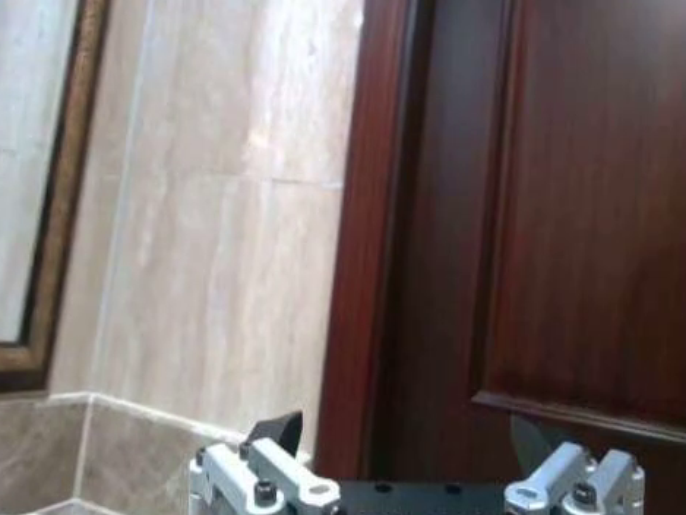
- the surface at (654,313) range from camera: 25 inches
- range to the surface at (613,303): 26 inches
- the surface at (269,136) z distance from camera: 30 inches
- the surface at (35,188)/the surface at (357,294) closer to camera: the surface at (357,294)
